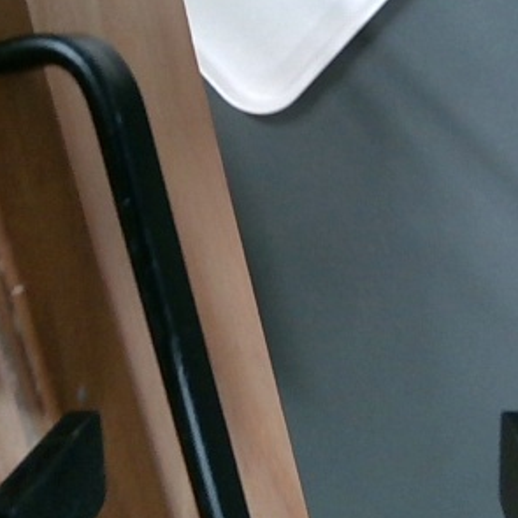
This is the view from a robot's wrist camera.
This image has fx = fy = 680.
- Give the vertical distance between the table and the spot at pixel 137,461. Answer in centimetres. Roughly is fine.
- 25 cm
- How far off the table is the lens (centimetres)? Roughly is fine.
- 38 cm
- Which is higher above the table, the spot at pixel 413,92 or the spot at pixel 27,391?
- The spot at pixel 27,391
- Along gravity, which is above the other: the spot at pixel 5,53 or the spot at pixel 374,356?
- The spot at pixel 5,53
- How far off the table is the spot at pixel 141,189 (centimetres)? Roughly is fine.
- 26 cm
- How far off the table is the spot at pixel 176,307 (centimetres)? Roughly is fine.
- 26 cm
